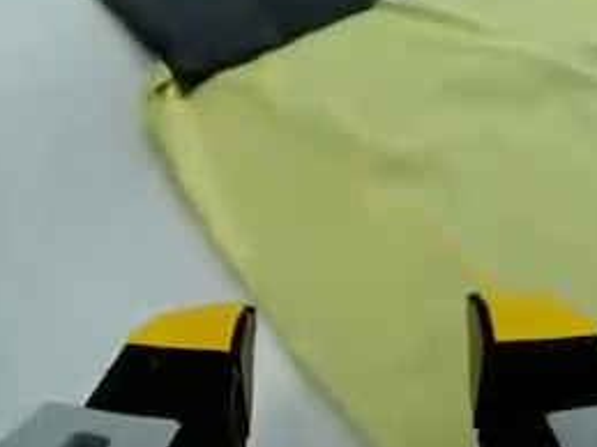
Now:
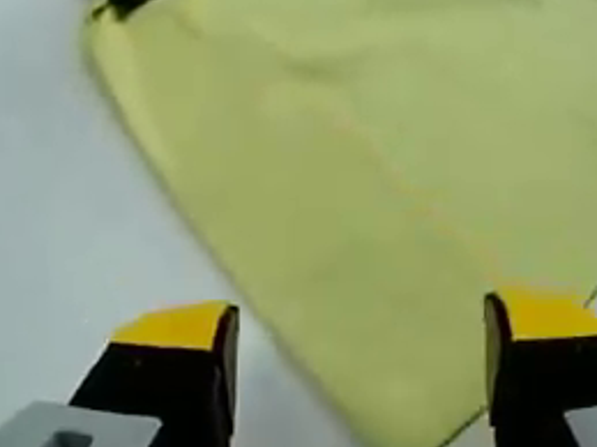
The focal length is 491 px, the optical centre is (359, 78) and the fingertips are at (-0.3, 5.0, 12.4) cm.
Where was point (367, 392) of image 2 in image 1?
out of view
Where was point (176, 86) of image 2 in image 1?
[251, 178]
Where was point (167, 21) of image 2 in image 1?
[236, 96]
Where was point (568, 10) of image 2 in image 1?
out of view
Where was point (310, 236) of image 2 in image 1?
[392, 338]
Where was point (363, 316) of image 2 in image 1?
[444, 415]
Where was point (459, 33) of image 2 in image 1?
[535, 126]
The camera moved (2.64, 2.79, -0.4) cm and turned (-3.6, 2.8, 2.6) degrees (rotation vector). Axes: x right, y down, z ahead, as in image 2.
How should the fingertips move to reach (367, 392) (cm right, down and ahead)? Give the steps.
Same point in image 1: out of view, so can't triangulate
Estimated depth ≈ 12.6 cm
Right of the camera ≈ 0.2 cm
Down from the camera ≈ 9.4 cm
From the fingertips = (right, down, depth) - fingertips = (0.2, 9.4, 12.6) - (-0.3, 5.0, 12.4) = (0.5, 4.4, 0.2) cm
Between the fingers? no
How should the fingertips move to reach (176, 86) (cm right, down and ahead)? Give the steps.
Same point in image 1: (251, 178)
Lens distortion: small
With the camera's turn undone = (251, 178) rotated by (3.6, -2.8, -2.6) degrees = (231, 153)
Shift in y = 153 - 86 = 67 px
Pixels from centre = 153 - 78 = 75 px
Depth = (focal length * move down - pixels from centre * move ahead) / shift = (491 * 2.79 - 75 * (-0.4)) / 67 = (1369.89 - (-30)) / 67 = 1399.89 / 67 = 20.9 cm
Right of the camera ≈ -8.2 cm
Down from the camera ≈ 0.4 cm
From the fingertips = (right, down, depth) - fingertips = (-8.2, 0.4, 20.9) - (-0.3, 5.0, 12.4) = (-7.9, -4.6, 8.5) cm
Between the fingers? no
